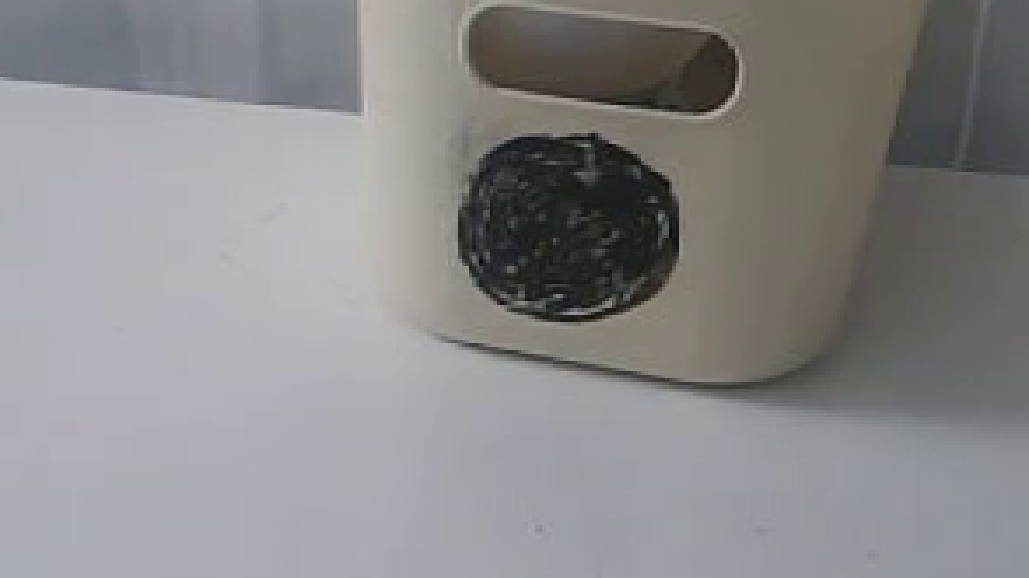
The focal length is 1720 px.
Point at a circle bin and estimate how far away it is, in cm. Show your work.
Position in the image: (582, 215)
Edge pixels: (361, 33), (901, 93)
Apparent size = sqrt((901 - 361)^2 + (93 - 33)^2) = 543 px
Physical size ≈ 18.0 cm
Distance from the camera = focal length * physical size / apparent size = 1720 * 18.0 / 543 = 57.0 cm
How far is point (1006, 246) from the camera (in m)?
0.703
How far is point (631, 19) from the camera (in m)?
0.549
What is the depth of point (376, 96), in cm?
59.8
